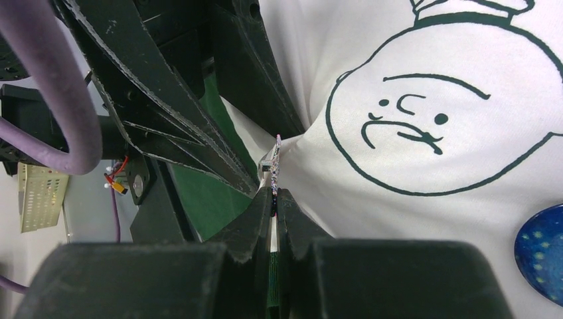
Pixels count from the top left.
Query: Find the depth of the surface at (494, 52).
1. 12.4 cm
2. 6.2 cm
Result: 1
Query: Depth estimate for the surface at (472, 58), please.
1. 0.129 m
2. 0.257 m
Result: 1
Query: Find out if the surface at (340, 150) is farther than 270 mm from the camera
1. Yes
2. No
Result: 2
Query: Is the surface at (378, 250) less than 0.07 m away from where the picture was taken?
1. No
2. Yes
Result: 2
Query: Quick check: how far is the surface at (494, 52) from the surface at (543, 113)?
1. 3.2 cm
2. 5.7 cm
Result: 1
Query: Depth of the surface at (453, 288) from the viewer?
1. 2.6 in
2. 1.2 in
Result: 2
